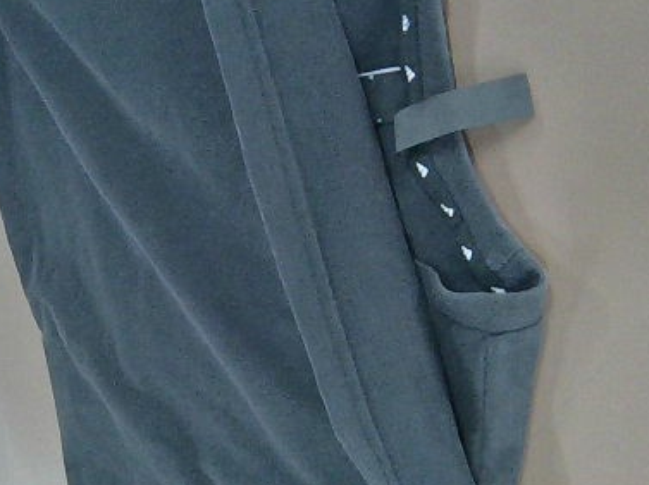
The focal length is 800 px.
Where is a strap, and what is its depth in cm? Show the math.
Pixel: (501, 100)
Edge pixels: (394, 129), (529, 93)
Apparent size = sqrt((529 - 394)**2 + (129 - 93)**2) = 140 px
Real size ~ 5.2 cm
Depth = focal length * real size / apparent size = 800 * 5.2 / 140 = 29.7 cm
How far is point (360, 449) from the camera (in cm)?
34.6
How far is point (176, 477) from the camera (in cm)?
44.8
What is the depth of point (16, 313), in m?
0.56
